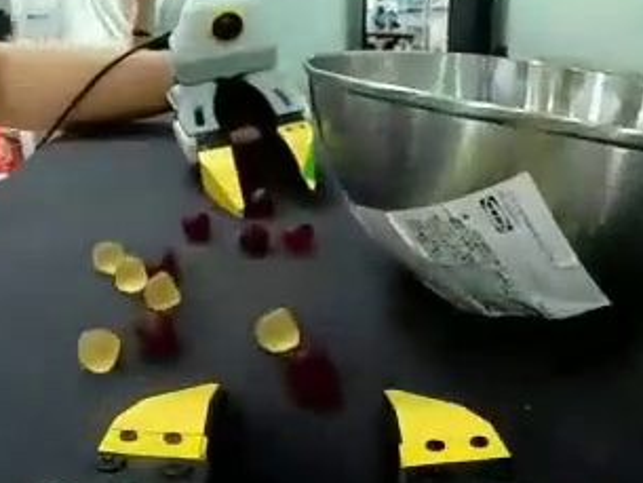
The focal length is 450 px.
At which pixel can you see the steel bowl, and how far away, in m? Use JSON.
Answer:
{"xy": [555, 161], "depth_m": 0.081}

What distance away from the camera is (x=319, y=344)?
15.4 centimetres

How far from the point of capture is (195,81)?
0.31 meters

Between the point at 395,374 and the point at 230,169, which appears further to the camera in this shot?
the point at 230,169

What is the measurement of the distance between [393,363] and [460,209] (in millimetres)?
67

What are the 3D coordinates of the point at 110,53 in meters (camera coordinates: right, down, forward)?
(-0.211, -0.183, 0.379)

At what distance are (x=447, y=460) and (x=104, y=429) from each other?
0.09 m

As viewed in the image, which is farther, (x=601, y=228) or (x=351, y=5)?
(x=351, y=5)

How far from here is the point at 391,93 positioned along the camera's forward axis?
0.10m

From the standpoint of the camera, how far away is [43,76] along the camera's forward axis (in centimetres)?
35.8

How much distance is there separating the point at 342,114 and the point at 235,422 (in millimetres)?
95

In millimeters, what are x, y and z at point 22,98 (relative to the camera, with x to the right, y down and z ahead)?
(-302, -136, 357)

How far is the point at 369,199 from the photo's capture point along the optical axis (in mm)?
130

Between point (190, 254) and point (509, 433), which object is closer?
point (509, 433)

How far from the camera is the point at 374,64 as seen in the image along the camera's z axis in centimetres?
19.9

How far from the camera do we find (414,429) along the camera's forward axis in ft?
0.30

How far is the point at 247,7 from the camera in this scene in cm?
27.8

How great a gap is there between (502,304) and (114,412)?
0.390 feet
